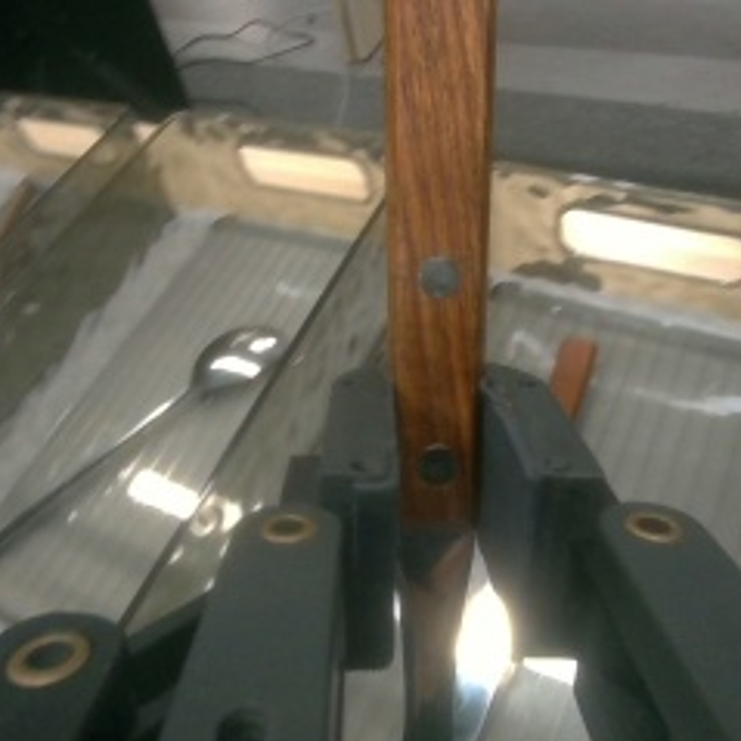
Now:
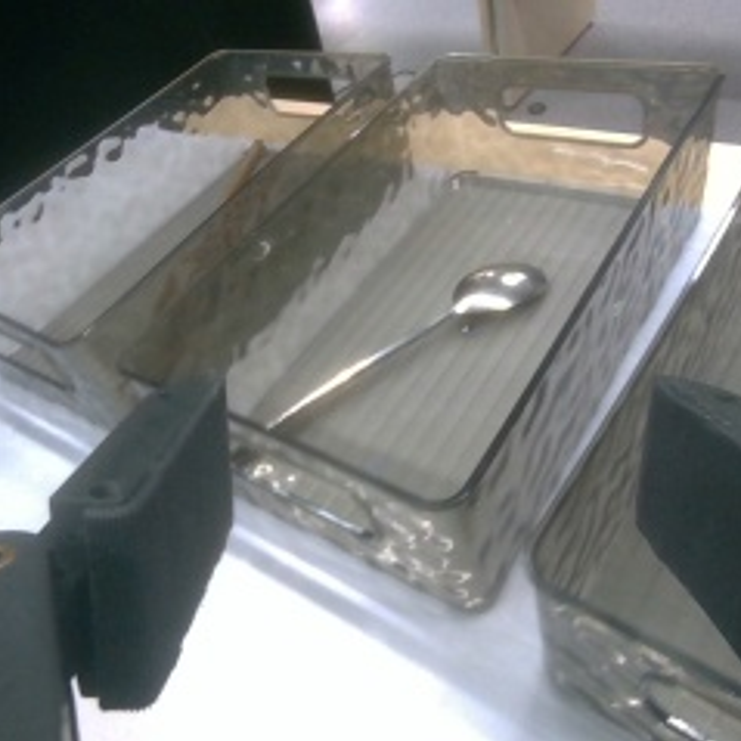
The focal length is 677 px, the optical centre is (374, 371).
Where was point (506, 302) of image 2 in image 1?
[253, 368]
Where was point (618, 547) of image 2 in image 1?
hidden
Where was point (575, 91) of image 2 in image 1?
[303, 151]
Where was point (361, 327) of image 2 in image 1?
[113, 400]
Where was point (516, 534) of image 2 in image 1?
hidden
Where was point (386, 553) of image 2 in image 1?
hidden
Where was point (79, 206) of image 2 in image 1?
out of view
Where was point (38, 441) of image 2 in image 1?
out of view
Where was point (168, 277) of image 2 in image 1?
out of view
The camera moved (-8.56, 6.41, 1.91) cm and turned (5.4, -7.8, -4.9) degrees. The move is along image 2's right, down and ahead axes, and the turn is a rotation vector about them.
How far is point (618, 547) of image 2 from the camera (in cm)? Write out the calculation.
In image 1: hidden, so can't triangulate
Estimated depth ≈ 24.3 cm
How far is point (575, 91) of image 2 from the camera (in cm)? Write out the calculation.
In image 1: (303, 151)
Lens distortion: small
Corrected for the turn = (303, 151) rotated by (-5.4, 7.8, 4.9) degrees = (412, 219)
Shift in x = 412 − 575 = -163 px
Pixels from centre = 412 − 374 = 38 px
Depth = (focal length × move right − pixels from centre × move ahead) ÷ shift = (677 × (-8.56) − 38 × 1.91) ÷ (-163) = (-5795.12 − 72.58) ÷ (-163) = -5867.7 ÷ (-163) = 36.0 cm
